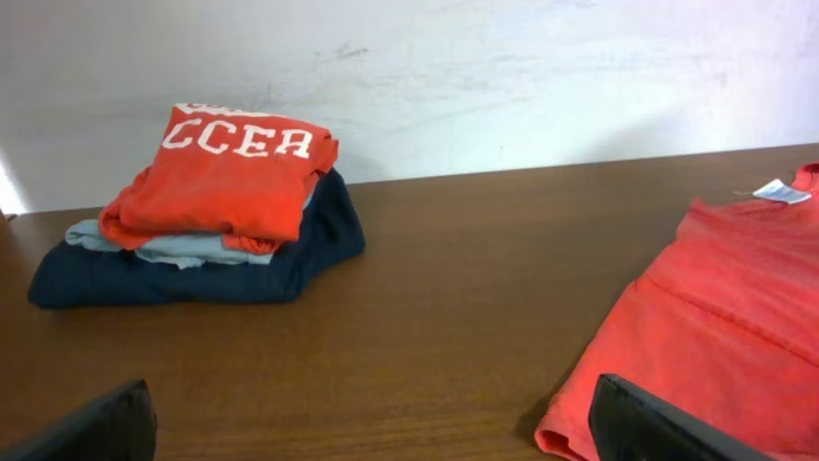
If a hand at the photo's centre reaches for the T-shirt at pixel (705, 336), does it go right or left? right
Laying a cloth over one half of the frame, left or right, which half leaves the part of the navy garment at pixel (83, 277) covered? left
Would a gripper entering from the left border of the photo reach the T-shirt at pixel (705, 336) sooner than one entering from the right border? no
